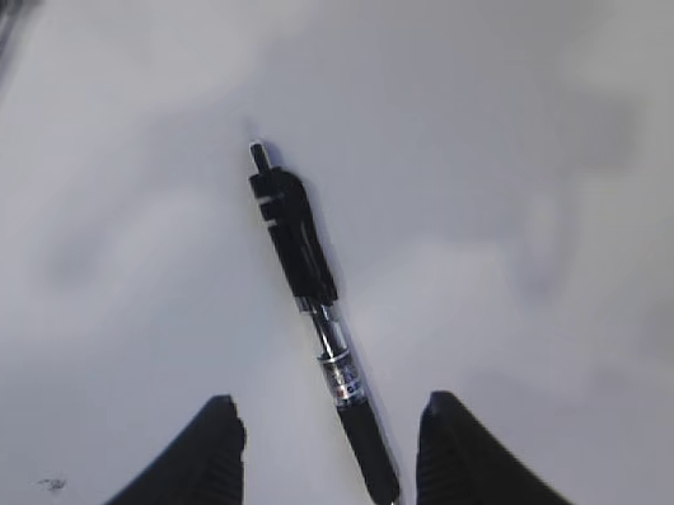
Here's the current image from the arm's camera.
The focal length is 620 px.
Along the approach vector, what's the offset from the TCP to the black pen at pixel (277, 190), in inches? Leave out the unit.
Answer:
4
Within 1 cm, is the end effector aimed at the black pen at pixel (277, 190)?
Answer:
no
